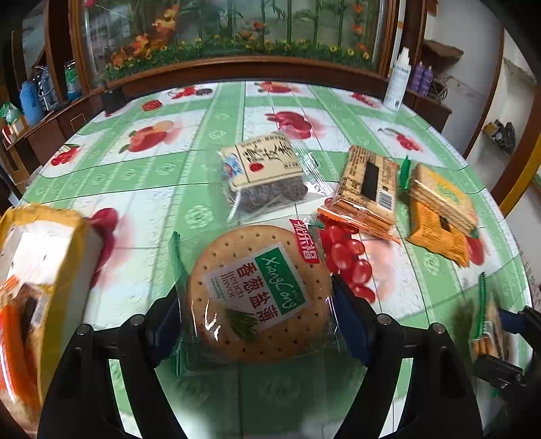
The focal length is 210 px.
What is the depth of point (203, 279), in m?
0.094
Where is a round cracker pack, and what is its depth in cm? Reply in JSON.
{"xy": [258, 304], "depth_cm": 8.9}
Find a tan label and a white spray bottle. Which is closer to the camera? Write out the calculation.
Tan label: at (263, 159), depth: about 14.7 cm
White spray bottle: at (399, 79), depth: about 31.0 cm
Compare the depths: 14.7 < 31.0
Answer: tan label
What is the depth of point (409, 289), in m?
0.122
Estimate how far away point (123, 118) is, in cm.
30.8
